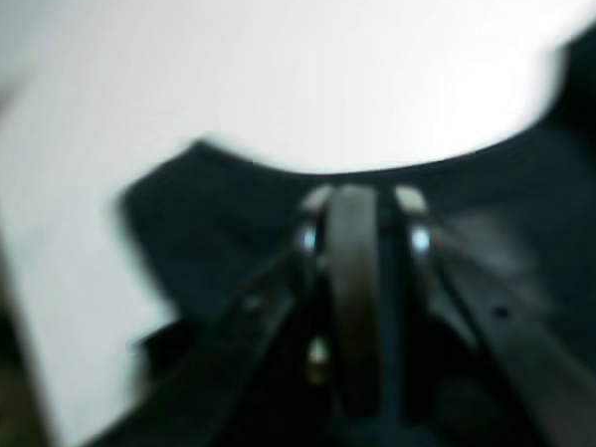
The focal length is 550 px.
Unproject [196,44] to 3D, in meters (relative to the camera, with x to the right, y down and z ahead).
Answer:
(-0.051, -0.093, 0.306)

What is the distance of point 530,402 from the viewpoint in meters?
0.06

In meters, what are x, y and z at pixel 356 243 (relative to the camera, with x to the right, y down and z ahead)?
(0.011, 0.004, 0.099)

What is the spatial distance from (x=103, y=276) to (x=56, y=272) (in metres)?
0.02

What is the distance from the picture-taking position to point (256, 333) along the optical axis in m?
0.08

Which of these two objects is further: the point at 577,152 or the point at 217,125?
the point at 217,125

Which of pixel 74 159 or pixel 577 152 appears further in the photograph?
pixel 74 159

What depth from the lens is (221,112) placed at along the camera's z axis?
27.9 centimetres

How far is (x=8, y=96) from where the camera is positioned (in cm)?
32.5

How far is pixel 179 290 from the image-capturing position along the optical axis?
230mm

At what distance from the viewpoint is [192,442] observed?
6.1 centimetres

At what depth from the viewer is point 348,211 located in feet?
0.34

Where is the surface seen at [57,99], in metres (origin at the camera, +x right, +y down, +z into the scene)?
(-0.124, -0.064, 0.314)

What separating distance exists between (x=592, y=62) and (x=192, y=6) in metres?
0.21

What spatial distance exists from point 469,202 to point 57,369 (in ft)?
0.59

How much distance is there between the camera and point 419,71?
0.851 feet

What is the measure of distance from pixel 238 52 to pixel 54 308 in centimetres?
15.1

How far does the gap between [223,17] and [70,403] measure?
0.675ft

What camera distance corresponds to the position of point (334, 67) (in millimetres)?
274

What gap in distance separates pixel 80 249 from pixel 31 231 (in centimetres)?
3.0

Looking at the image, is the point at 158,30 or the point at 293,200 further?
the point at 158,30
